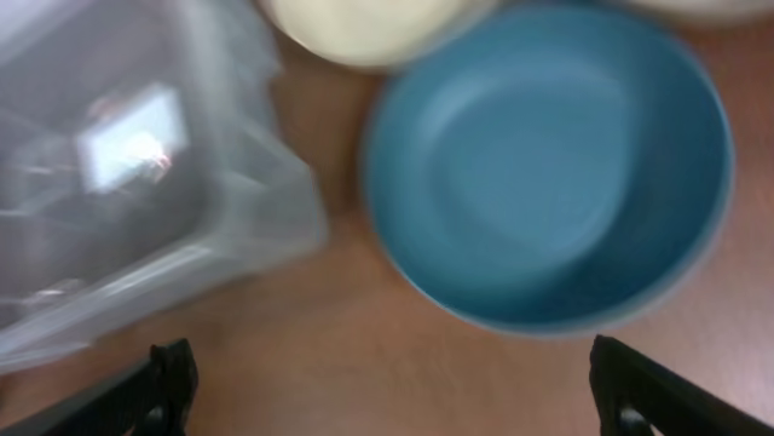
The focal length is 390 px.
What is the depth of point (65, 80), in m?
0.38
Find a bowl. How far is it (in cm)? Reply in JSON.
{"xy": [549, 155], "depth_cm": 26.8}
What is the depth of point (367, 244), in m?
0.30
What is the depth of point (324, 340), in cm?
30.3
